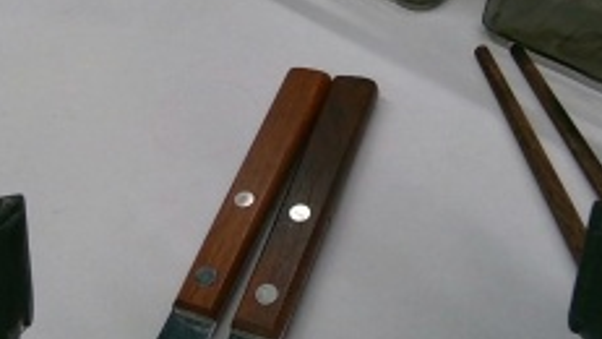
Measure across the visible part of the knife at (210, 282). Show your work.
Actual span ≈ 1.3 cm
Edge pixels: (189, 271), (230, 293)
Span in pixels = √((230 − 189)² + (293 − 271)²) = 47 px
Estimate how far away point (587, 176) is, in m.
0.165
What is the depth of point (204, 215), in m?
0.177
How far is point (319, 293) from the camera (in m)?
0.154
